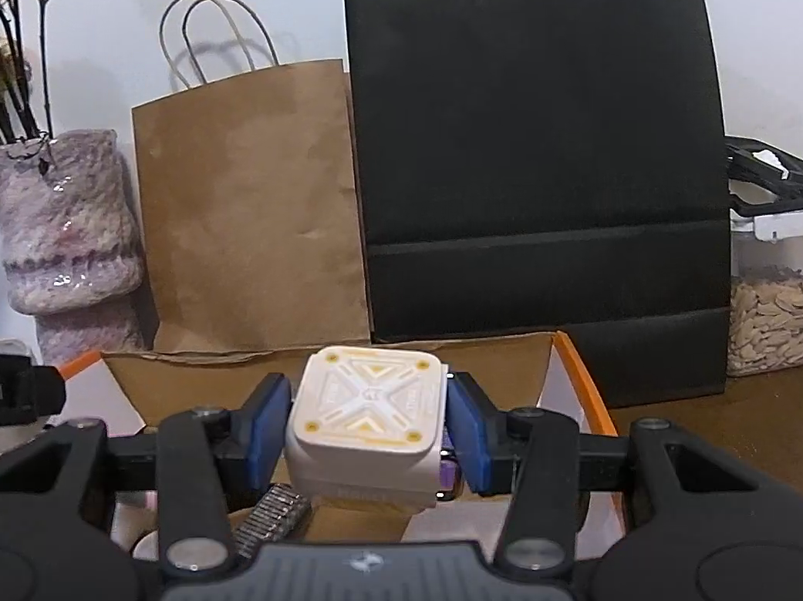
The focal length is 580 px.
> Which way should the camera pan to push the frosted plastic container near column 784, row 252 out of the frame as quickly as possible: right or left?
left
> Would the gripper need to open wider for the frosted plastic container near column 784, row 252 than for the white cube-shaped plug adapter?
yes
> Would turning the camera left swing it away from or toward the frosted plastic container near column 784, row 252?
away from
